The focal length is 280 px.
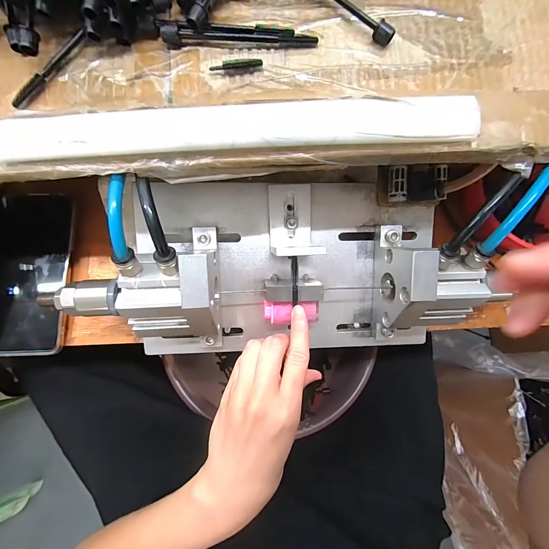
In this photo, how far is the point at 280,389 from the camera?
0.205 metres

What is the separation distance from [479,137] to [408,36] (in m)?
0.085

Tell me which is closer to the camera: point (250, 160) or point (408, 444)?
point (250, 160)

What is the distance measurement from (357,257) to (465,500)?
0.786m

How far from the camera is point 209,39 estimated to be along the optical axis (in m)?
0.189

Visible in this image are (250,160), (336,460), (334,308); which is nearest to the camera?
(250,160)

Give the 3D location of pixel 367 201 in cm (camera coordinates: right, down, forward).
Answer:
(8.6, -6.8, 26.3)

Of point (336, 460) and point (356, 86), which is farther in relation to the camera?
point (336, 460)

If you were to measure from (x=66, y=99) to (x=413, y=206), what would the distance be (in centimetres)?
28.3

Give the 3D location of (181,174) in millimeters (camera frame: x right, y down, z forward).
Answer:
(-60, -65, 183)

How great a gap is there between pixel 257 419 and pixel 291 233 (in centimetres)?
15.3

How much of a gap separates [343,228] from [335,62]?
12.7 cm

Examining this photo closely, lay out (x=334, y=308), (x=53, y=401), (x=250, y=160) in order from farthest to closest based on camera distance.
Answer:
(x=53, y=401) → (x=334, y=308) → (x=250, y=160)

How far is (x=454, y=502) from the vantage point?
70.2 cm

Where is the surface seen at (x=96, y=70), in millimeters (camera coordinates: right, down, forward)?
(-116, -134, 185)

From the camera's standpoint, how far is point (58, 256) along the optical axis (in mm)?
295

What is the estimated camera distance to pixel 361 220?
0.265m

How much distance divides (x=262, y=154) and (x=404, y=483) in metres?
0.452

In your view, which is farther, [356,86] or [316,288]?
[316,288]

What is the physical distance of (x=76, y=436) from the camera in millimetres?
343

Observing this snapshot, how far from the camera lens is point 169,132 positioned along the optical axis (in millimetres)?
168

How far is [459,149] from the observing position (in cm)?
18.0

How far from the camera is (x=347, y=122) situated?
169 mm
